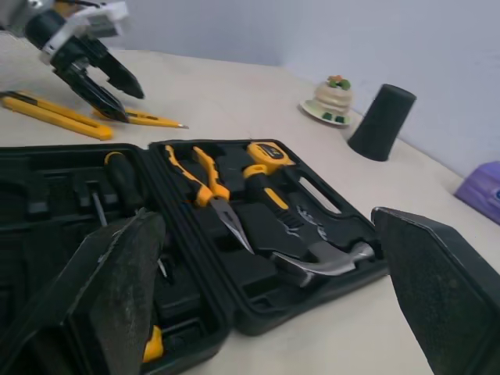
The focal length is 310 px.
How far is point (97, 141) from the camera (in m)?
0.364
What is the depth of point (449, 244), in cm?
6.6
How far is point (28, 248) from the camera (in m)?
0.205
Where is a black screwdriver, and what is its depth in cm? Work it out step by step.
Position in the image: (119, 168)
Endpoints: (115, 187), (136, 176)
Span in the image = sqrt((136 - 115)^2 + (187 - 176)^2) = 24 px
True span: about 2.1 cm
Distance from the camera = focal length * true span / span in the image = 310 * 2.1 / 24 = 27.1 cm
